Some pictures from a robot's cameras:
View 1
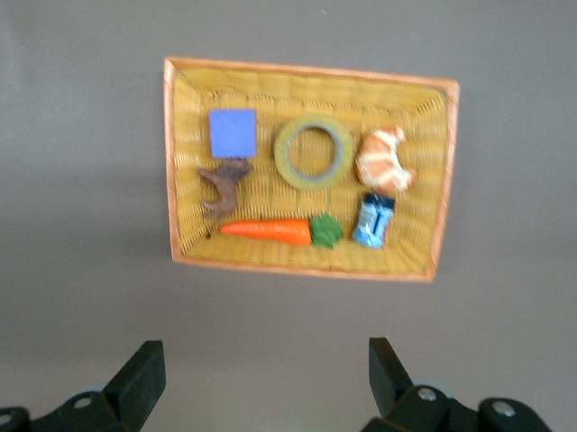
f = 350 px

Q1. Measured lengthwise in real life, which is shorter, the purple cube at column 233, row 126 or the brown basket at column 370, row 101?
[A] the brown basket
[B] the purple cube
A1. [B]

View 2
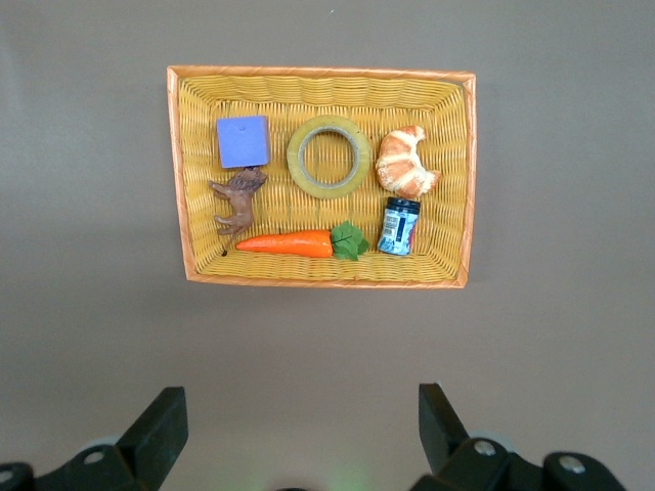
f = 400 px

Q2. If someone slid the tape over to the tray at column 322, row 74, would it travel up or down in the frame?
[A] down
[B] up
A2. [B]

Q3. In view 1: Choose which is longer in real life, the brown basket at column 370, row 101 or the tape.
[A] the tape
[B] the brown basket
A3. [B]

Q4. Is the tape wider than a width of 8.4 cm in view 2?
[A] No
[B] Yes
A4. [B]

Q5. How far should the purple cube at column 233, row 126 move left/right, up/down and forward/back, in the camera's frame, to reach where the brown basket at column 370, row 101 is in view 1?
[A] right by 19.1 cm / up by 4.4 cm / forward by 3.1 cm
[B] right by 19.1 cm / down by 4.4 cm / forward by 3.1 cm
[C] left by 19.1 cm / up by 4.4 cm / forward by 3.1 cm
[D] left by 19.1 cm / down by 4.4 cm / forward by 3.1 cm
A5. [A]

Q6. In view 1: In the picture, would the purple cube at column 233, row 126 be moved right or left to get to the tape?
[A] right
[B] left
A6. [A]

